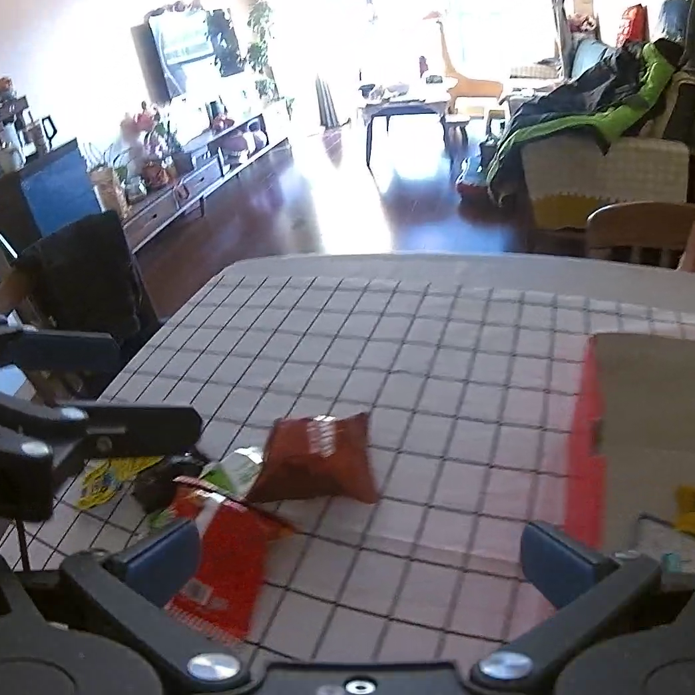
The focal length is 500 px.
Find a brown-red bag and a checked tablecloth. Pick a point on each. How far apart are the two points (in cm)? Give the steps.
Brown-red bag: at (323, 459), depth: about 35.1 cm
Checked tablecloth: at (427, 355), depth: about 49.1 cm
Gap in the image plane: about 12.7 cm
Depth gap = 49.1 - 35.1 = 14.0 cm
Straight-line distance = sqrt(gap in the image plane^2 + depth gap^2) = sqrt(12.7^2 + 14.0^2) = 18.9 cm
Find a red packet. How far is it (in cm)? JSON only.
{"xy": [224, 555], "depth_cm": 32.3}
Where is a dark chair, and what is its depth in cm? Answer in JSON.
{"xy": [87, 275], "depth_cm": 104.2}
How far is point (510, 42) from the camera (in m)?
3.344
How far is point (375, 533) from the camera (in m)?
0.359
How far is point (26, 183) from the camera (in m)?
1.604
